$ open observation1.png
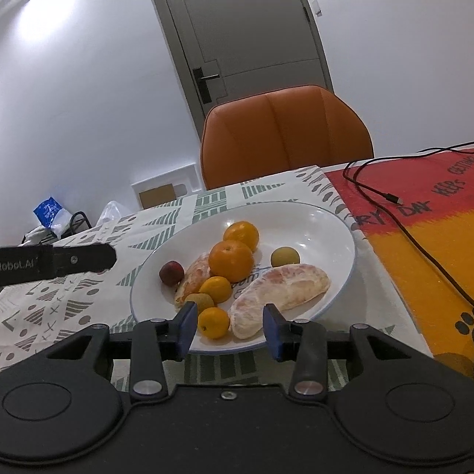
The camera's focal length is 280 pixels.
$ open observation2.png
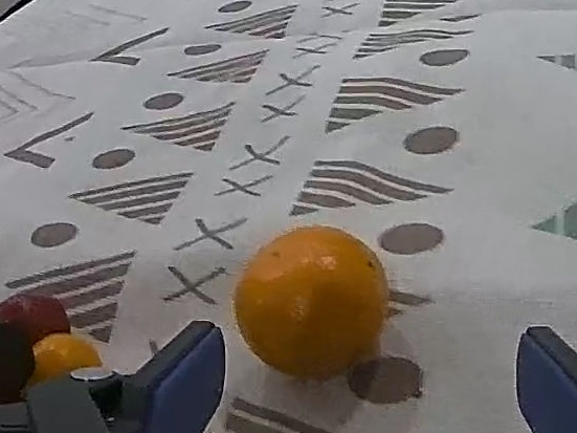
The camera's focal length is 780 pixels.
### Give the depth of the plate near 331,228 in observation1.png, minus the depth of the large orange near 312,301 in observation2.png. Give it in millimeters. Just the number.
60

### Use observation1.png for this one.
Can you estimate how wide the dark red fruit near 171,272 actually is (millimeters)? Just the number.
23

